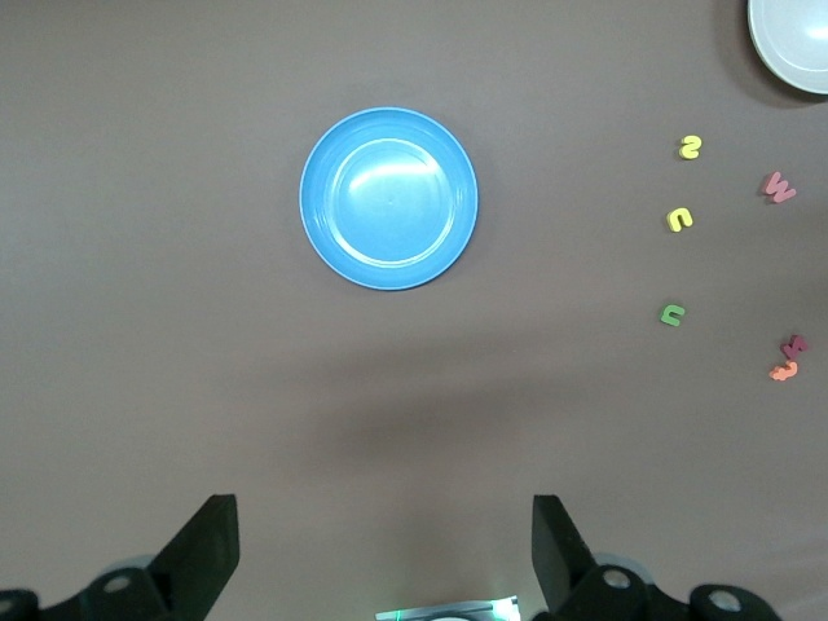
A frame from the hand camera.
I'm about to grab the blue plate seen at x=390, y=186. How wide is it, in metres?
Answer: 0.195
